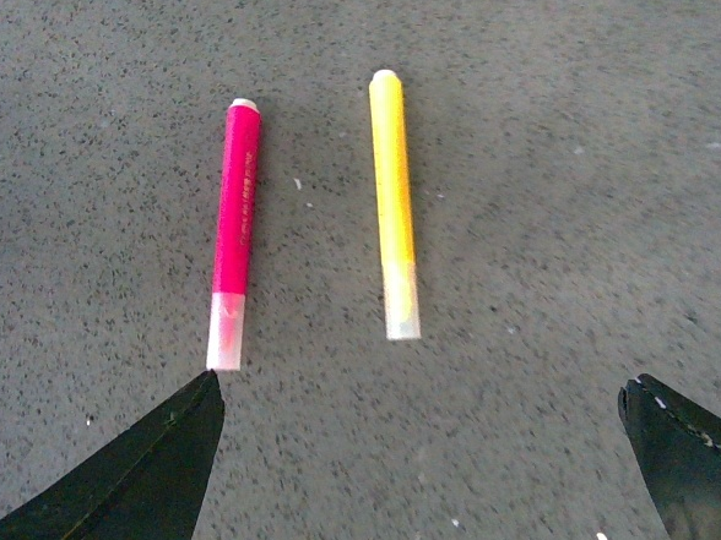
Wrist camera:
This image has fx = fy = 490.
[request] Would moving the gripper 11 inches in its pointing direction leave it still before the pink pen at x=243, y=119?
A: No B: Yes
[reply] A
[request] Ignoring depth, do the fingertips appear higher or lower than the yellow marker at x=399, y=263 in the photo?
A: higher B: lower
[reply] B
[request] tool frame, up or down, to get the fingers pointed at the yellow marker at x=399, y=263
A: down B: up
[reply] A
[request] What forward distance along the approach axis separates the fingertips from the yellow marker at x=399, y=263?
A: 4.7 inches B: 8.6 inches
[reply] A
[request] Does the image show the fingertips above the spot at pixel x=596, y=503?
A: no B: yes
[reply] B
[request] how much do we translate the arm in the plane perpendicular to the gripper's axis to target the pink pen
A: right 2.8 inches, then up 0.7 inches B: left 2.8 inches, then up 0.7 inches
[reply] B
